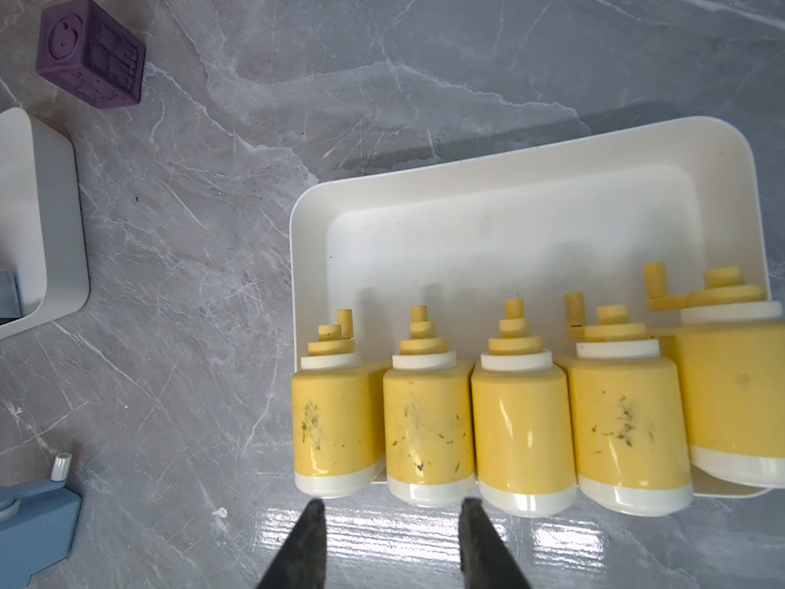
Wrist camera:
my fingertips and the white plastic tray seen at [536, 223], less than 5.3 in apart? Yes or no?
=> No.
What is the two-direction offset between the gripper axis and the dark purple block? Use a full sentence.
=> To point right at the dark purple block, I need to shift 10.4 in to the left and 4.6 in up.
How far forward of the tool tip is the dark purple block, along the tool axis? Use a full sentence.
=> Looking down the gripper's axis, the fingertips are behind the dark purple block by 12.4 in.
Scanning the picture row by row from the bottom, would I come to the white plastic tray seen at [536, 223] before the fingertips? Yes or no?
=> No.
